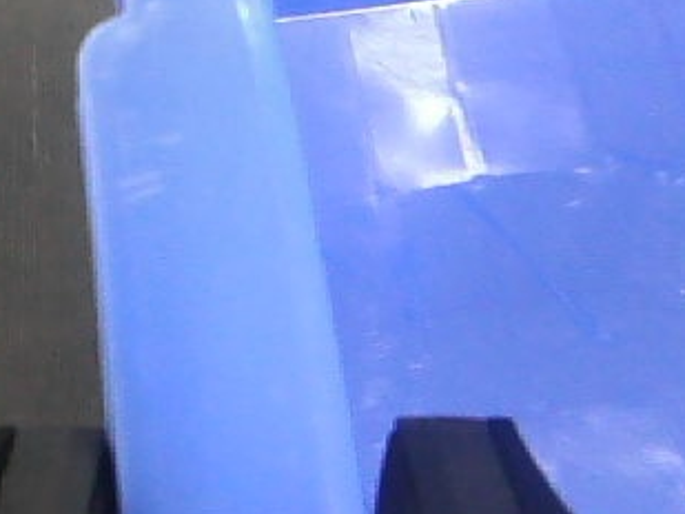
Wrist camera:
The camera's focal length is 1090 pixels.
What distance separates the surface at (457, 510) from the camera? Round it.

~9 cm

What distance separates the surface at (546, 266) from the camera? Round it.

~28 cm

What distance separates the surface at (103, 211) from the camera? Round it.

~11 cm

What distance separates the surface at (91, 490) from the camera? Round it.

~9 cm

